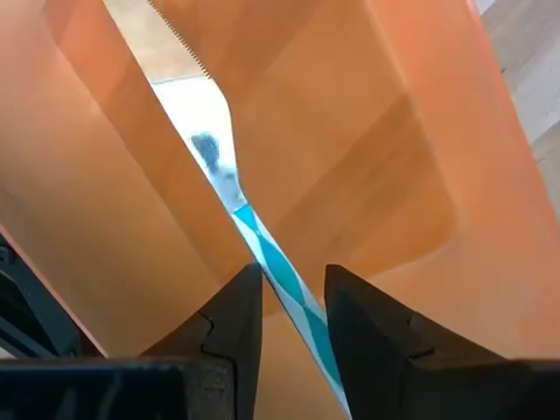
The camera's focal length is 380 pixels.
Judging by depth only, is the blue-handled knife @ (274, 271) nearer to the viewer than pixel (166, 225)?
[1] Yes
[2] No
1
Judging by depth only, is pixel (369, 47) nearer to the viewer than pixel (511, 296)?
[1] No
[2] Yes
2
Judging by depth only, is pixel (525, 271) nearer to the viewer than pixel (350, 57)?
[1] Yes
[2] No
2
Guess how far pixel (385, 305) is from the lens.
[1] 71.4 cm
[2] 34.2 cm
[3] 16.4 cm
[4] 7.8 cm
4
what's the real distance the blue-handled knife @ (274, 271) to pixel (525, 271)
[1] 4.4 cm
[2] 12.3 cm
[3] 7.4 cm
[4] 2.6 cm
2
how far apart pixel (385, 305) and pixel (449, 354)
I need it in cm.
2.0 cm
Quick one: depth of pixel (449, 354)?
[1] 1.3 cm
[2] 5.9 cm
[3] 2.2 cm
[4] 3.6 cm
2
